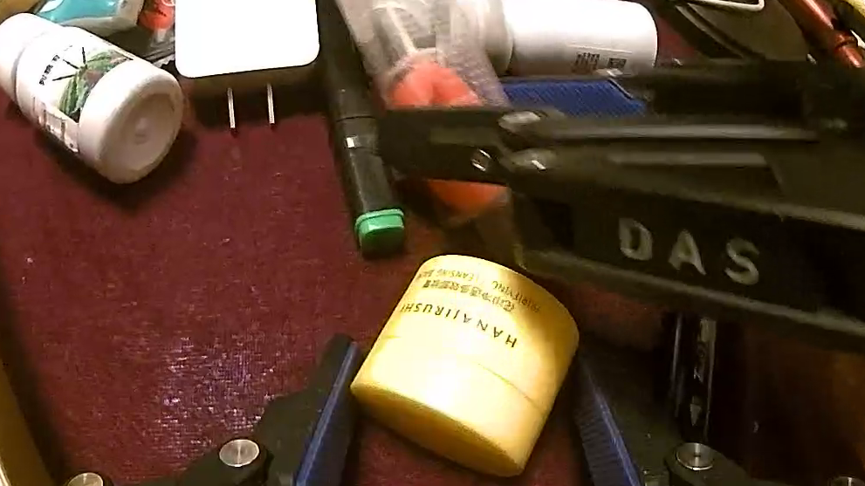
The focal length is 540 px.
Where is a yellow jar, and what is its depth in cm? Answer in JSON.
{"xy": [470, 371], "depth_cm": 9.6}
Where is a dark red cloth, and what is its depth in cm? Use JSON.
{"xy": [139, 285], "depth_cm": 12.3}
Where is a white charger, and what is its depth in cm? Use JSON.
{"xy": [248, 4], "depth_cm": 14.5}
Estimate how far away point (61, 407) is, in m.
0.101
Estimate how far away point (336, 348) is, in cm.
11.0
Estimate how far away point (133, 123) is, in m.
0.122
